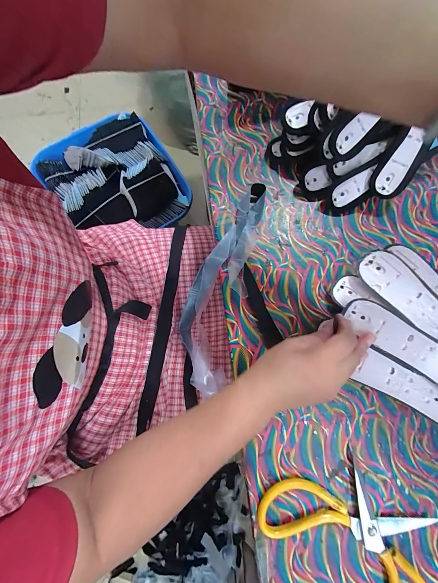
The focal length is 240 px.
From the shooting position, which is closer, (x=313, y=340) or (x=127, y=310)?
(x=313, y=340)

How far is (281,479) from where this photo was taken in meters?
0.289

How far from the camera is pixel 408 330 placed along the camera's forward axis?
0.282 metres

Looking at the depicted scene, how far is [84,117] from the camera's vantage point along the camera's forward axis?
4.508 feet

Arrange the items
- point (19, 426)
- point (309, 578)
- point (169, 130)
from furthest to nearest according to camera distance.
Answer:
point (169, 130)
point (309, 578)
point (19, 426)

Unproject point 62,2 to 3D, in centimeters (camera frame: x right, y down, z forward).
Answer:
(-8.1, -14.9, 12.6)

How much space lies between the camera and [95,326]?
30.2 centimetres

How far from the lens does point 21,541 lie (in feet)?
0.594

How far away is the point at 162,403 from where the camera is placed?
371 millimetres

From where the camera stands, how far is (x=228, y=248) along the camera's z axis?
0.355 metres

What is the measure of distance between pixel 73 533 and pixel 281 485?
212mm

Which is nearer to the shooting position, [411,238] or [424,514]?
[424,514]

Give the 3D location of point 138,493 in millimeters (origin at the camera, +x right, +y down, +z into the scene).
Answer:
(-79, 199, 240)

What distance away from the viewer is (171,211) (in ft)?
3.256

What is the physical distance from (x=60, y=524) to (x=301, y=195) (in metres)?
0.464

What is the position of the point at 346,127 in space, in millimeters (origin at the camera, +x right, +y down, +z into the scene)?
(164, -211, 313)

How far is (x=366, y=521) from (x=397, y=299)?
0.254 metres

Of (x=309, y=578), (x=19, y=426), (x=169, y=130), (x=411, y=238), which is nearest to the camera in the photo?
(x=19, y=426)

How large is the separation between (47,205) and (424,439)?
49.2 centimetres

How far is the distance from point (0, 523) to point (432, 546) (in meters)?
0.426

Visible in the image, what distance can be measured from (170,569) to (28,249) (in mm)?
1155

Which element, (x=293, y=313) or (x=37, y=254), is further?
(x=293, y=313)

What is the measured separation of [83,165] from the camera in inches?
39.86
